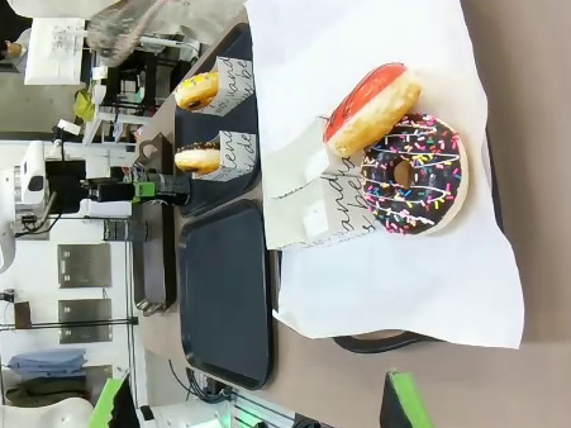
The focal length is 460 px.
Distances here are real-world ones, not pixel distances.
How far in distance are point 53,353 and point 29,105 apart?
7.549ft

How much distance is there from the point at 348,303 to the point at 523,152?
8.42 inches

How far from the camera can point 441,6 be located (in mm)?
326

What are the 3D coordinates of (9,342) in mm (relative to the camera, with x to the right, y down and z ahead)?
(-2309, 1046, 3246)

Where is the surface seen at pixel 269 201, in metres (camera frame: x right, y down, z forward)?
(-0.018, -0.013, 0.501)

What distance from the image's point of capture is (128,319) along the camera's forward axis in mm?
3750

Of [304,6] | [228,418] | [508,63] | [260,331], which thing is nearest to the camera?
[508,63]

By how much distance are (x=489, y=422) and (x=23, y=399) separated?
12.966ft

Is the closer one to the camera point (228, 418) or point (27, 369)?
point (228, 418)

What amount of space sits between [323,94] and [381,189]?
145mm

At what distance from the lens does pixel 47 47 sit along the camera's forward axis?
2.496m

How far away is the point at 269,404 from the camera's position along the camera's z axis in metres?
0.856

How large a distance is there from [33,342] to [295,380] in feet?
11.881

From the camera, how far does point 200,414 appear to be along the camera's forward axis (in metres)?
1.037

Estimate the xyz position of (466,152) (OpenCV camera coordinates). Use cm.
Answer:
(13.2, -4.6, 31.5)

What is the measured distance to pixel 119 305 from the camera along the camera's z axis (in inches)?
146.92

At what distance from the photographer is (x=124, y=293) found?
12.377 feet

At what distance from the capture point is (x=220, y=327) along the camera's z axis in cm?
70.6

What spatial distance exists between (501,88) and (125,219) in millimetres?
914

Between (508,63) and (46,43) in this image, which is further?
(46,43)

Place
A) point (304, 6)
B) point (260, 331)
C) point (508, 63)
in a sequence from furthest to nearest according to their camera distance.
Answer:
point (260, 331)
point (304, 6)
point (508, 63)

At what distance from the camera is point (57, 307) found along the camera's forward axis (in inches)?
137.70

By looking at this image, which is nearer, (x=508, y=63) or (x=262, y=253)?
(x=508, y=63)
